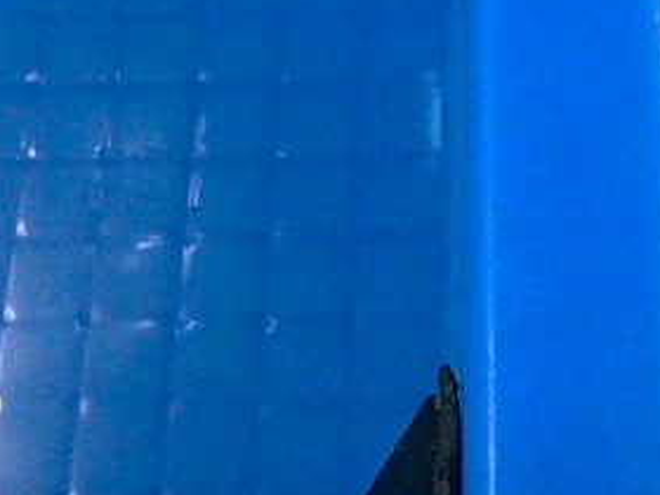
Prompt: The spot at 130,107 — depth?
Response: Close to 25.6 cm.

Prompt: How far does the spot at 498,168 sit from the spot at 140,340?
Response: The distance is about 17.6 cm.

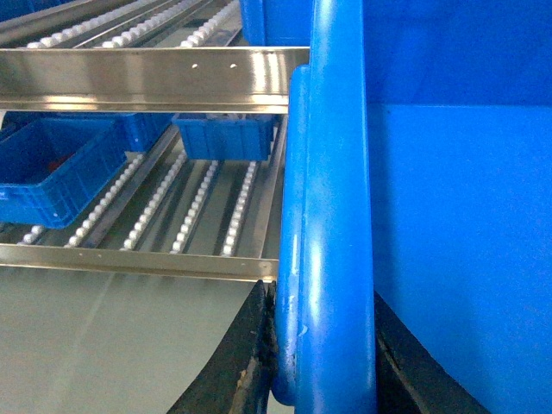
Prompt: The spot at 323,141 — depth?
Response: Close to 8.9 cm.

Prompt: How far does the spot at 93,241 sit from the spot at 292,174?
Response: The distance is about 103.9 cm.

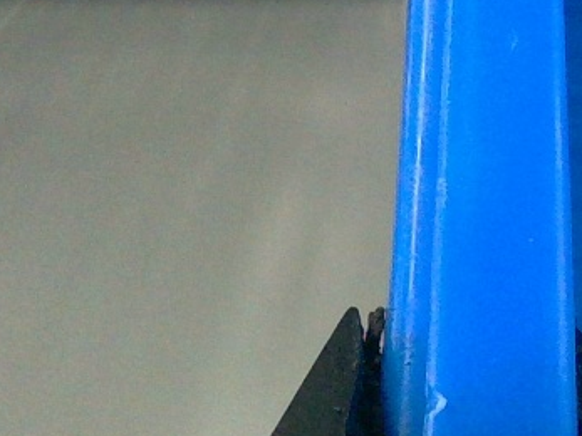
Prompt: The spot at 473,39 — depth?
Response: Close to 8.1 cm.

Prompt: How far does the spot at 312,399 sit from the spot at 485,61?
Response: The distance is about 4.5 cm.

